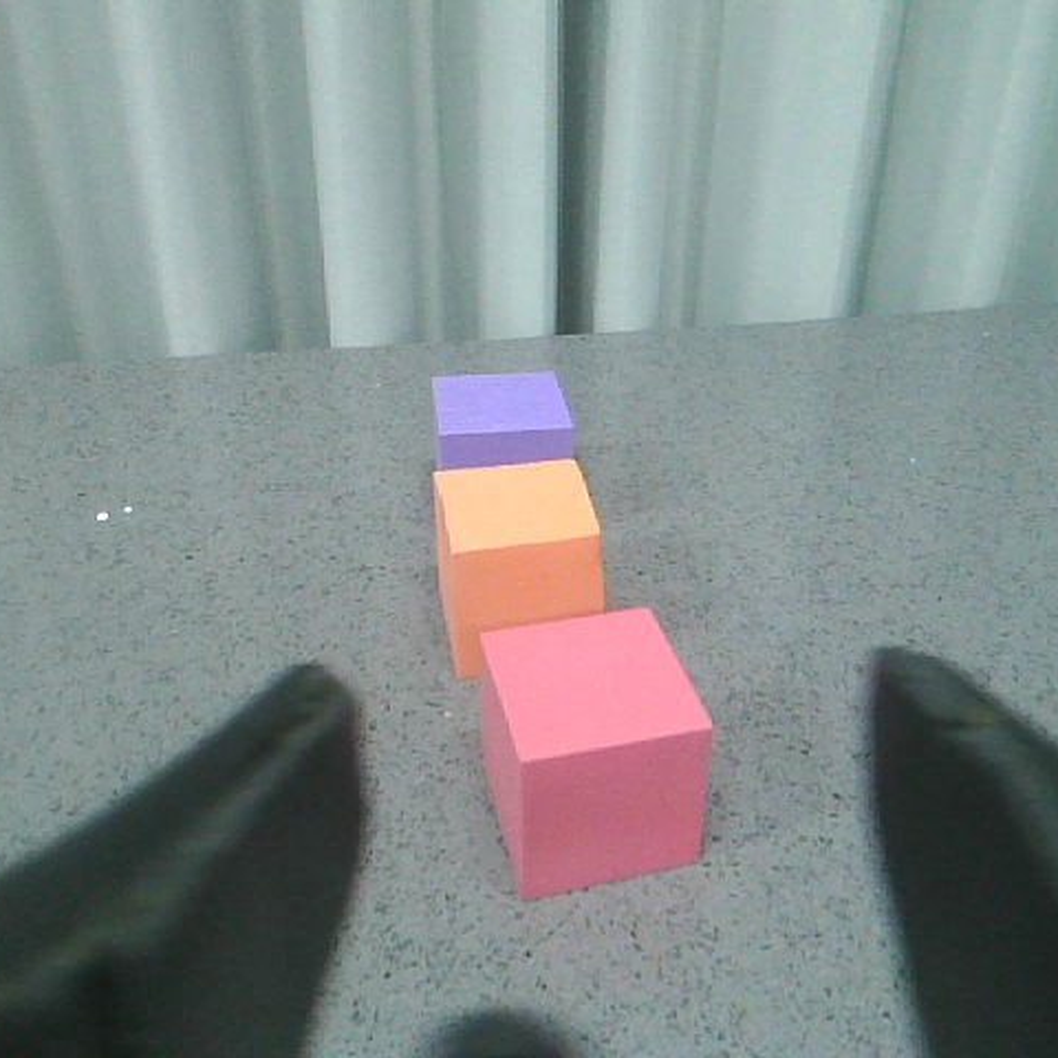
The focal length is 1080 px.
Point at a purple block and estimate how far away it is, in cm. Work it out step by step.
Location: (497, 419)
Edge pixels: (438, 423), (570, 413)
Size in the image = √((570 - 438)² + (423 - 413)²) = 132 px
Actual size ≈ 6.0 cm
Distance = focal length · actual size / size in the image = 1080 · 6.0 / 132 = 49.1 cm
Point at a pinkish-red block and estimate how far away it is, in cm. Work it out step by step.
Location: (598, 728)
Edge pixels: (577, 617), (621, 878)
Size in the image = √((621 - 577)² + (878 - 617)²) = 265 px
Actual size ≈ 8.3 cm
Distance = focal length · actual size / size in the image = 1080 · 8.3 / 265 = 33.8 cm
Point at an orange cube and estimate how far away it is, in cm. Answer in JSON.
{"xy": [521, 530], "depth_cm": 40.8}
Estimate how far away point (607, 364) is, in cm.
68.5
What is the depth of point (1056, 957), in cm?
7.6
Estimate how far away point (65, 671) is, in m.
0.42
